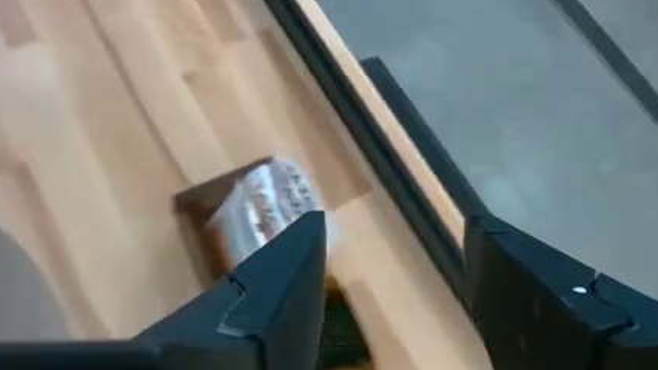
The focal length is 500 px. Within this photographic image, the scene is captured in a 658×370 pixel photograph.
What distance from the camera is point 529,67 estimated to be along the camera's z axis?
4.844 feet

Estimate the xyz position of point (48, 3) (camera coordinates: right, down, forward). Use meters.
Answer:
(-0.240, -0.156, 0.431)

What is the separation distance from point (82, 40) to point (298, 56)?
181mm

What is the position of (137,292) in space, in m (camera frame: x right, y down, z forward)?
(-0.136, 0.076, 0.370)

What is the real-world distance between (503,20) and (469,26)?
120 mm

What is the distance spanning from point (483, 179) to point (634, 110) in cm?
57.2

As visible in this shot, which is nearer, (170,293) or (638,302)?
(638,302)

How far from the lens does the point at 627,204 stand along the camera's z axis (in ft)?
4.527

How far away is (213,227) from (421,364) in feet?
0.594

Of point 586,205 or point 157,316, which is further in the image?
point 586,205

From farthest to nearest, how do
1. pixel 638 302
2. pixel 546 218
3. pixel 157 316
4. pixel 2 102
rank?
pixel 546 218 > pixel 2 102 > pixel 157 316 > pixel 638 302

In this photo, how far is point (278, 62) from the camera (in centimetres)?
43.6

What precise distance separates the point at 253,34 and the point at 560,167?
1.200 m

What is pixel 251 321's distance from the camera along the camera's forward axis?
0.063 meters

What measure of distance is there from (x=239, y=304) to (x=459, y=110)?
4.647 ft

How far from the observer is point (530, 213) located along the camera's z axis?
134.3cm

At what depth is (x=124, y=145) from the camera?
40.1 centimetres

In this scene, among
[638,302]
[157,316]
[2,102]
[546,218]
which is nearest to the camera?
[638,302]

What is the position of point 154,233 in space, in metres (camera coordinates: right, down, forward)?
(-0.129, 0.036, 0.384)

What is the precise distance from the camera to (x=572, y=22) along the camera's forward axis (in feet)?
5.062

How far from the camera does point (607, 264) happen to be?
132.4cm

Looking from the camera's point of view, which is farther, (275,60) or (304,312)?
(275,60)

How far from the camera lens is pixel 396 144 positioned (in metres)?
0.407
